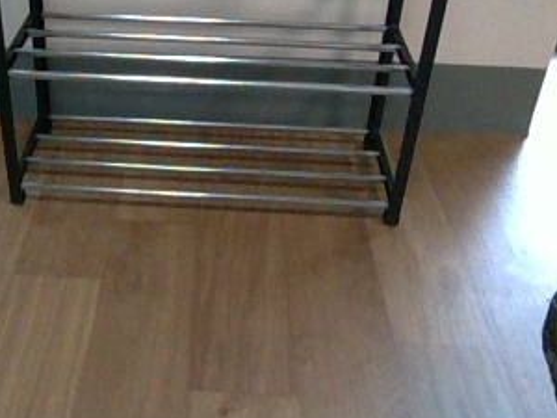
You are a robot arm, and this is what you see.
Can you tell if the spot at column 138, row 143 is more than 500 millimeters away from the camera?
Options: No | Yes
Yes

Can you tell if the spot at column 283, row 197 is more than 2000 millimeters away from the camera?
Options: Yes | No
No

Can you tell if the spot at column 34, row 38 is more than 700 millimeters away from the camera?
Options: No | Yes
Yes

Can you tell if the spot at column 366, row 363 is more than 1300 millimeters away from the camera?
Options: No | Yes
No

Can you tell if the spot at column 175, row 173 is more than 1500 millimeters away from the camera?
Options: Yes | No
No

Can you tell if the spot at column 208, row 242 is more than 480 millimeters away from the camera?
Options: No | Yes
Yes

